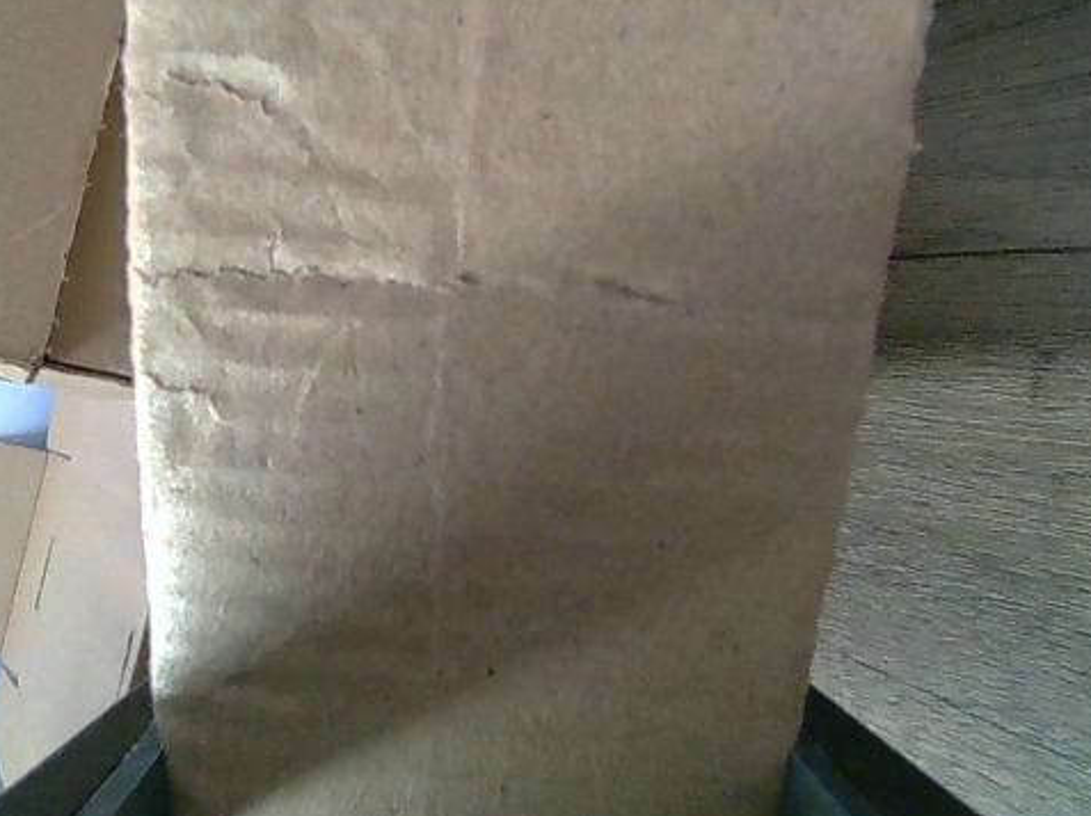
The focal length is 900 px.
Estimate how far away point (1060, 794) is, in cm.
13.2
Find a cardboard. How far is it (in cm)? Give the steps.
Location: (515, 179)
Opposite edges: (134, 354), (866, 362)
Size in pixels = sqrt((866 - 134)^2 + (362 - 354)^2) = 732 px
Physical size: about 5.5 cm
Distance from the camera = focal length * physical size / size in pixels = 900 * 5.5 / 732 = 6.8 cm
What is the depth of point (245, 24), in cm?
6.3
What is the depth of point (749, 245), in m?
0.065
